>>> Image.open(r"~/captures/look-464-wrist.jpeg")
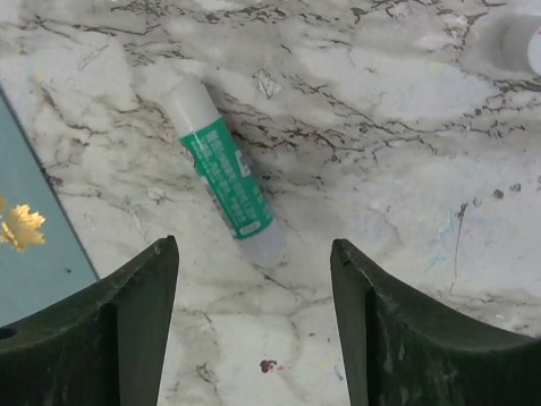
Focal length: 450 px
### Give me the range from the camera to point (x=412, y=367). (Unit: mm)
Close to 65 mm.

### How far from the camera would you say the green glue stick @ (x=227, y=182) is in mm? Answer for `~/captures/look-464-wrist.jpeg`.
Its depth is about 172 mm.

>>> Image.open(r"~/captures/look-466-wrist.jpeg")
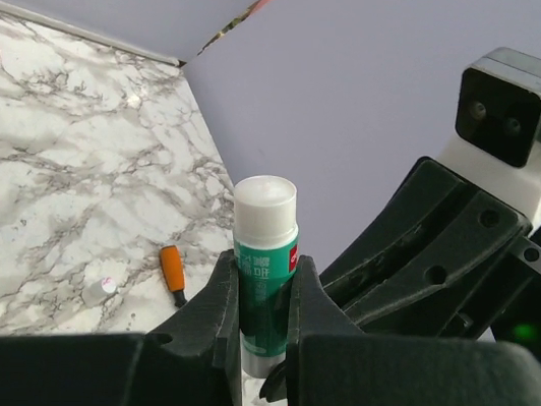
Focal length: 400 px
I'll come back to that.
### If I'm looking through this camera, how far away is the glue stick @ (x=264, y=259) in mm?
About 115 mm from the camera.

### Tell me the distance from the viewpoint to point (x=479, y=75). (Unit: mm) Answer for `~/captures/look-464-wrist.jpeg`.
Depth: 169 mm.

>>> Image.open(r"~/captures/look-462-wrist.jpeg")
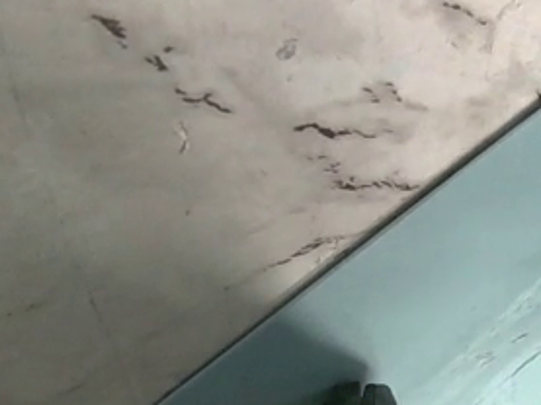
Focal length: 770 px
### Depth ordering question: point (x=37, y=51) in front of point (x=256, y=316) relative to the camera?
Yes

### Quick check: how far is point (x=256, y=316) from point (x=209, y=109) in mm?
Straight line: 40 mm.

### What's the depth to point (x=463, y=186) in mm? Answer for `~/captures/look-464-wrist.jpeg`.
Maybe 187 mm.

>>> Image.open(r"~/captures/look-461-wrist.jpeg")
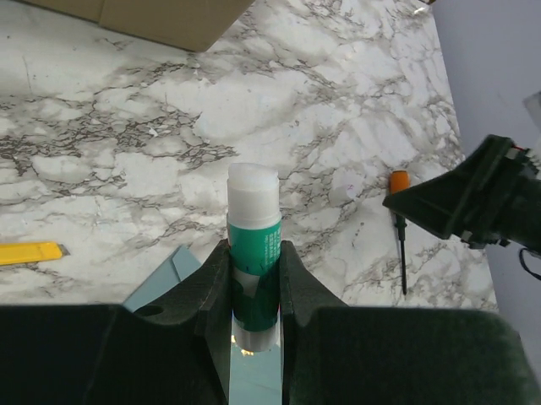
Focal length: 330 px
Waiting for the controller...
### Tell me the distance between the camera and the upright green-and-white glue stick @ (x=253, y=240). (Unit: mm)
That's 111 mm.

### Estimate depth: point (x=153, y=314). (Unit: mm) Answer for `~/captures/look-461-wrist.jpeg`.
It's 35 mm away.

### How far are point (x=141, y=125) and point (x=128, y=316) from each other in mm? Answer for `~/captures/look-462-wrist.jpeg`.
It comes to 28 mm.

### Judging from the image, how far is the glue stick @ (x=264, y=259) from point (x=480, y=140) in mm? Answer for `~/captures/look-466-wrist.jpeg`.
About 130 mm apart.

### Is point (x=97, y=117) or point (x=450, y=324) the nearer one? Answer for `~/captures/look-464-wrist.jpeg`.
Point (x=450, y=324) is closer to the camera.

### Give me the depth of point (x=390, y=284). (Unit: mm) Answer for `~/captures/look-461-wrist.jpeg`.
I'd estimate 483 mm.

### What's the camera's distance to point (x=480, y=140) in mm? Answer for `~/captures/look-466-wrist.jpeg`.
It's 183 mm away.

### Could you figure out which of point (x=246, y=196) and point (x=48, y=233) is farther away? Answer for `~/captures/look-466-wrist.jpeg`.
Point (x=48, y=233), by depth.

